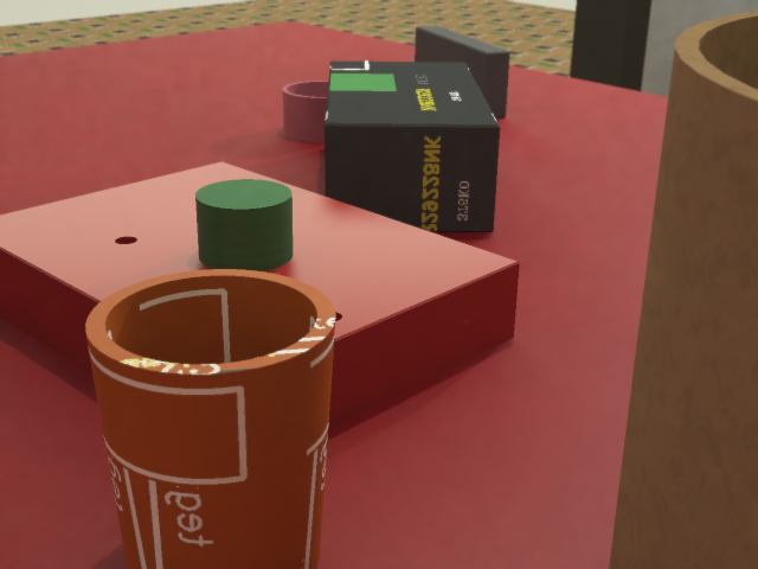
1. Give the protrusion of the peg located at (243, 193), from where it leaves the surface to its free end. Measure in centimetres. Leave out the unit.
1.7
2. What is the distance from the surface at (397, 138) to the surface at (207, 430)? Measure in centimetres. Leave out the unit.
19.8
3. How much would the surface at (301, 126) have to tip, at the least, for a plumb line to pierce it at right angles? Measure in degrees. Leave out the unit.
89
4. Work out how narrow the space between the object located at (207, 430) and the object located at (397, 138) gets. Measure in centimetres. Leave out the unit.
15.4
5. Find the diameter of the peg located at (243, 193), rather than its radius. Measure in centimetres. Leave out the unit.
2.5
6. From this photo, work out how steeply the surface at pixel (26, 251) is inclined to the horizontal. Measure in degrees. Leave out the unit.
0
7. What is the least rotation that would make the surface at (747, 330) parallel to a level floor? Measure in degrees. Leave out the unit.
90
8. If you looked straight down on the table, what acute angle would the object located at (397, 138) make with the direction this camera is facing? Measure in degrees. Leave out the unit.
2
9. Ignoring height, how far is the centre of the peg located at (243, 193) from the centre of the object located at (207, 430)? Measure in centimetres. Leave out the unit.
9.6
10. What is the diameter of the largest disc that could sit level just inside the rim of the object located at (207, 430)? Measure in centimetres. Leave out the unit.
3.6
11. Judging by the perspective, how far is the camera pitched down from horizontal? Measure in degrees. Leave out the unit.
23
